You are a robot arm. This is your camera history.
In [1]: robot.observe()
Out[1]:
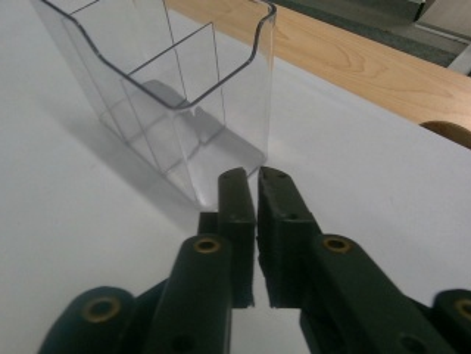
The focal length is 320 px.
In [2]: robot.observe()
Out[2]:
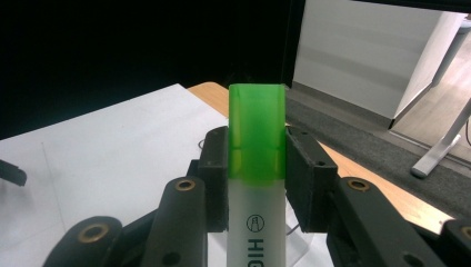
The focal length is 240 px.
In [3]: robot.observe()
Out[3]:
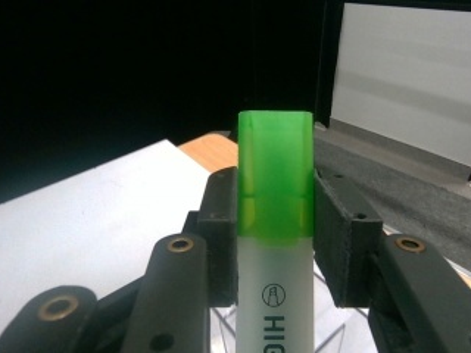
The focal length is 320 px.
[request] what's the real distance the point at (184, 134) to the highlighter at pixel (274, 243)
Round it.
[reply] 101 cm
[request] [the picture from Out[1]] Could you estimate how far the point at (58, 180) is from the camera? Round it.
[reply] 21 cm
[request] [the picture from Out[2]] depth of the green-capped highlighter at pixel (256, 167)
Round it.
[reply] 9 cm
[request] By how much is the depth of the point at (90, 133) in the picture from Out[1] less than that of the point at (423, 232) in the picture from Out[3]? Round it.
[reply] 96 cm
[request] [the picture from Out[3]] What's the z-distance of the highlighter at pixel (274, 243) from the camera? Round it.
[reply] 9 cm
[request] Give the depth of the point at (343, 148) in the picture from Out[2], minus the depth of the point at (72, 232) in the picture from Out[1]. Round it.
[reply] 121 cm
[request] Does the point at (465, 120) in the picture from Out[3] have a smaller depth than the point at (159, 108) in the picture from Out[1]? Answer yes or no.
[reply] no
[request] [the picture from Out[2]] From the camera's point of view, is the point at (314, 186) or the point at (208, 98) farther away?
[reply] the point at (208, 98)
